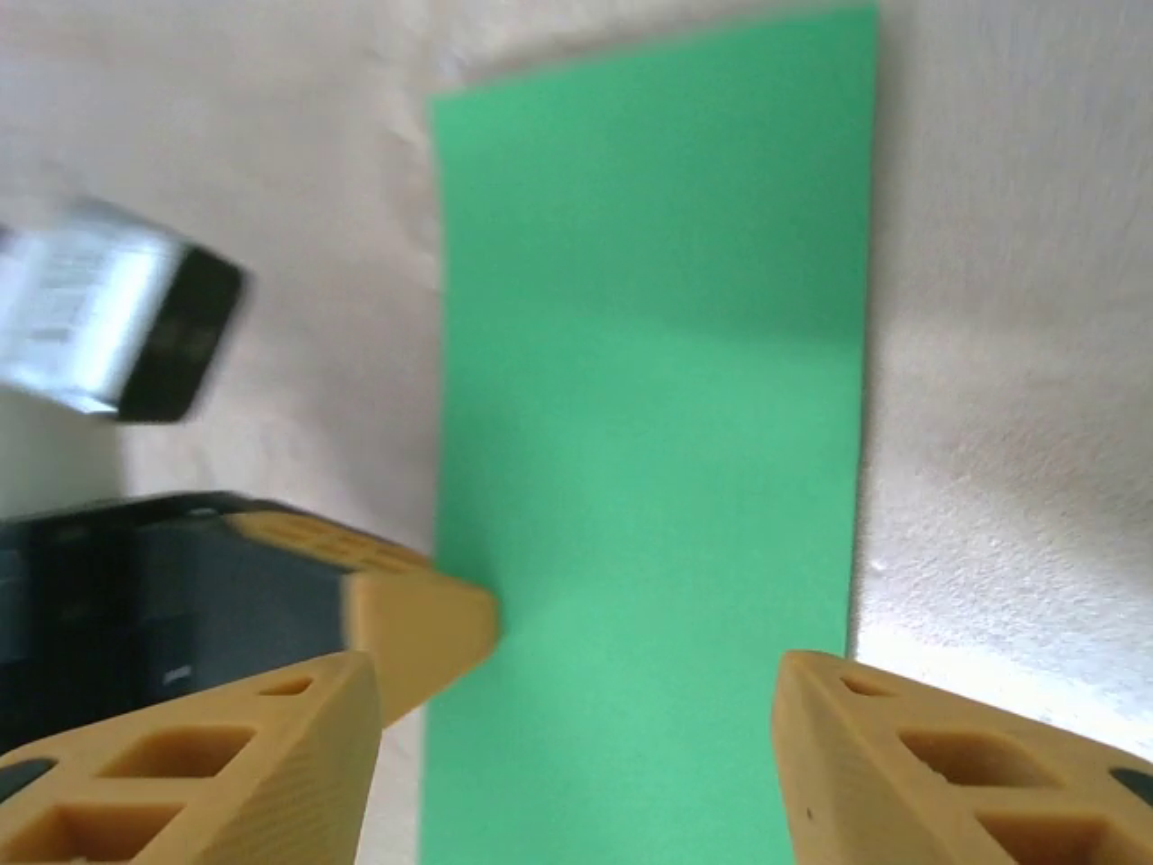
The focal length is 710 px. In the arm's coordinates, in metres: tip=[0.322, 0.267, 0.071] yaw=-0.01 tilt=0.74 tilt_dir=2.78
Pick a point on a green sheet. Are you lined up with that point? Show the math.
Green sheet: at (658, 206)
Going straight down, the gripper lands at: (783, 544)
Gap right in the picture ≈ -0.030 m
Gap up in the picture ≈ 0.065 m
Picture right, in the arm's axes = (cos(yaw), sin(yaw)) = (cos(-0.01), sin(-0.01)) = (1.000, -0.010)
Picture up, in the arm's axes = (-sin(yaw), cos(yaw)) = (0.010, 1.000)
Move = gap right · picture right + gap up · picture up = -0.030 · (1.000, -0.010) + 0.065 · (0.010, 1.000) = (-0.029, 0.065) m
New position = tip + move = (0.322, 0.267) + (-0.029, 0.065) = (0.293, 0.332) m
Distance to move = √((-0.029)² + 0.065²) = 0.071 m
Lined up (within 0.02 m)? 0.071 ≥ 0.02, so no
